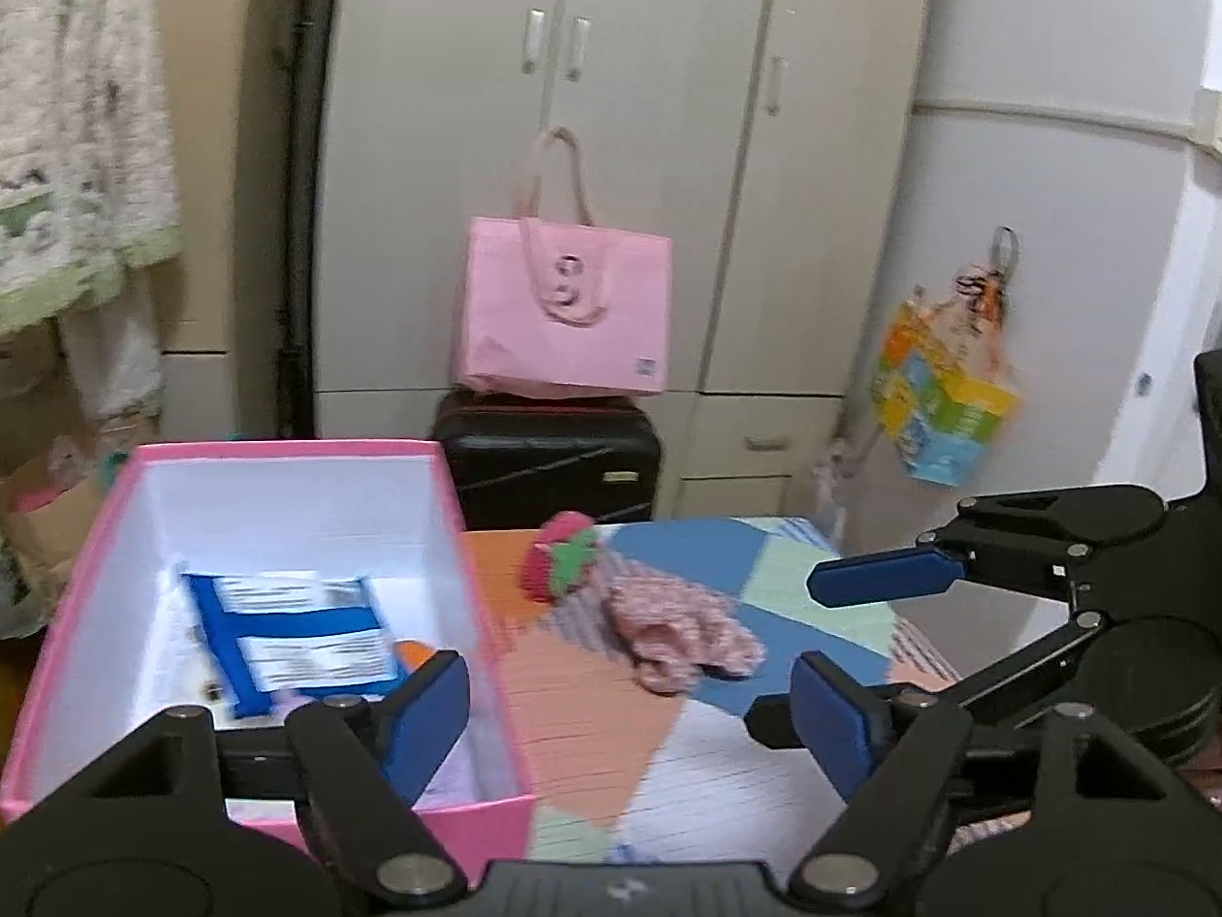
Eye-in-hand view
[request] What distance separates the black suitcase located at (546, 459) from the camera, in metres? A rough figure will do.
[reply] Somewhere near 1.06 m.
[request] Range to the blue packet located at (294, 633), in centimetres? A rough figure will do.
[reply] The depth is 33 cm.
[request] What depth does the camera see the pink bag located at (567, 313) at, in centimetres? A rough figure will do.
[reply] About 106 cm.
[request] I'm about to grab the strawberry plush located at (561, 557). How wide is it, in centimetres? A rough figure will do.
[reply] About 4 cm across.
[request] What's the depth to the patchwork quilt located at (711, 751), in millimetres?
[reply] It's roughly 406 mm from the lens.
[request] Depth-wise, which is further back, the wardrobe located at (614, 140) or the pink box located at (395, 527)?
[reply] The wardrobe is more distant.
